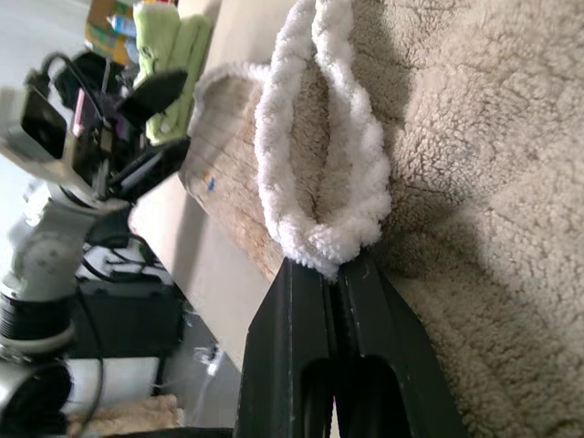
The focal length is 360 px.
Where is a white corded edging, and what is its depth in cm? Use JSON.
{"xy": [325, 245], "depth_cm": 7.0}
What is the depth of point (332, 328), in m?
0.063
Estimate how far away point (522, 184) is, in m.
0.065
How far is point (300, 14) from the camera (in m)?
0.109
